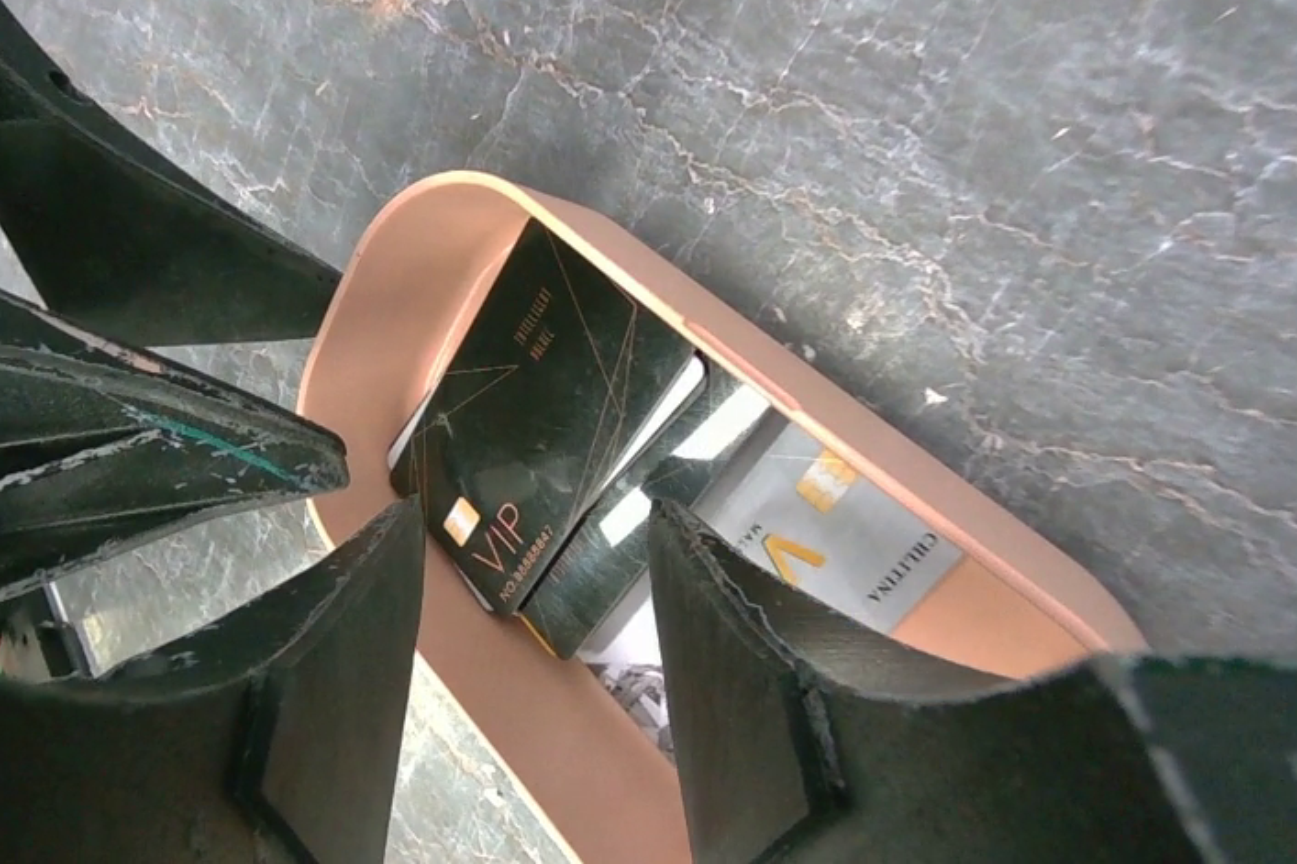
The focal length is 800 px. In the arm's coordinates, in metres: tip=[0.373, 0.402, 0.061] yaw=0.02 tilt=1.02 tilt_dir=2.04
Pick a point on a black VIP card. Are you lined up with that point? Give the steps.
Black VIP card: at (565, 367)
Where the gripper would land if lowered straight down: (625, 499)
Gap right in the image ≈ -0.013 m
Gap up in the image ≈ 0.030 m
Image right, in the arm's axes = (cos(yaw), sin(yaw)) = (cos(0.02), sin(0.02)) = (1.000, 0.020)
Image up, in the arm's axes = (-sin(yaw), cos(yaw)) = (-0.020, 1.000)
Move = gap right * image right + gap up * image up = -0.013 * (1.000, 0.020) + 0.030 * (-0.020, 1.000) = (-0.014, 0.030) m
Target = tip + move = (0.373, 0.402) + (-0.014, 0.030) = (0.359, 0.432) m
Distance to move = sqrt((-0.014)^2 + 0.030^2) = 0.033 m
Lined up (within 0.02 m)? 0.033 >= 0.02, so no
